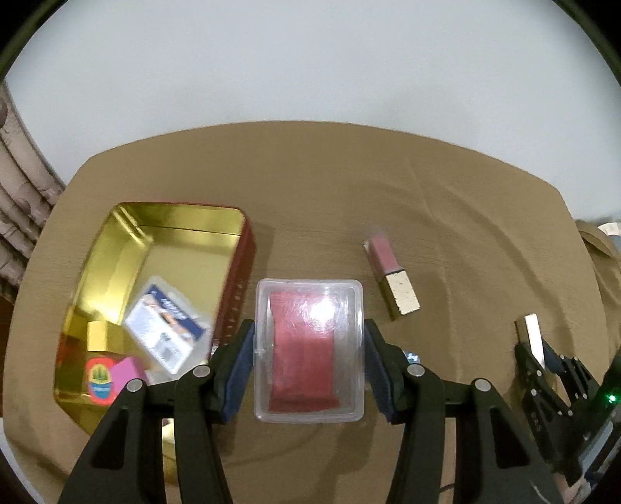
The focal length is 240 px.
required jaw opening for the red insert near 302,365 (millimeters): 27
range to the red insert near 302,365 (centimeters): 10
